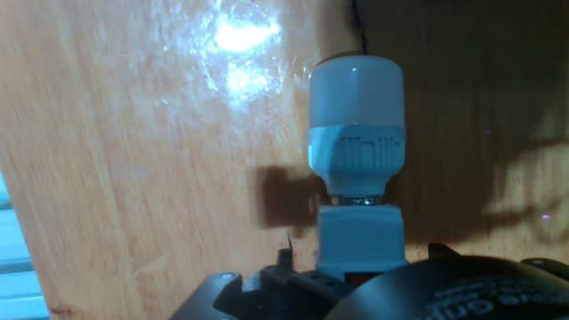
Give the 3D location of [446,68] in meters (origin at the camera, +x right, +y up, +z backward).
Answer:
(0.089, 0.053, -0.230)

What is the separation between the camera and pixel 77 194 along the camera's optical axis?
24.7 centimetres

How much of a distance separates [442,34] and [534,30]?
0.171ft

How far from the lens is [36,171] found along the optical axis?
242mm

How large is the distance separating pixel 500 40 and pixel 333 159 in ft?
0.405

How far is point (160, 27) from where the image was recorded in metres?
0.220

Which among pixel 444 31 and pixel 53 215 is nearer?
pixel 444 31

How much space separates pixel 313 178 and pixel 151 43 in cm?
12.1

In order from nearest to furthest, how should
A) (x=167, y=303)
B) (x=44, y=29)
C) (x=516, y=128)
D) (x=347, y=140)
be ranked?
1. (x=347, y=140)
2. (x=44, y=29)
3. (x=516, y=128)
4. (x=167, y=303)

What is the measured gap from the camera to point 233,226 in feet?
0.838

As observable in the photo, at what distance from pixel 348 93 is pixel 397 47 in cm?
6.1

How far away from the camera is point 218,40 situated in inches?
8.76

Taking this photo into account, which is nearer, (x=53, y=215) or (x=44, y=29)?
(x=44, y=29)

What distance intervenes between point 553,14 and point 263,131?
0.572ft

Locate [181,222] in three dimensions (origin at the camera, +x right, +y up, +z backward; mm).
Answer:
(-68, -39, -254)

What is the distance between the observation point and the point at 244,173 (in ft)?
0.805

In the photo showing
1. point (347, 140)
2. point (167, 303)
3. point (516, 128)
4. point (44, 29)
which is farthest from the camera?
point (167, 303)

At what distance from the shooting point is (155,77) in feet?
0.747

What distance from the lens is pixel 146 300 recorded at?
270mm

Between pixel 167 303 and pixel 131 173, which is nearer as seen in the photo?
pixel 131 173

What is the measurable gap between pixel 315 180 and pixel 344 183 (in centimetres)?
5.6

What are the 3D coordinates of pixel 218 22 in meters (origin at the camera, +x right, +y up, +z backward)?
(-0.039, 0.076, -0.220)

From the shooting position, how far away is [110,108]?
0.232 m
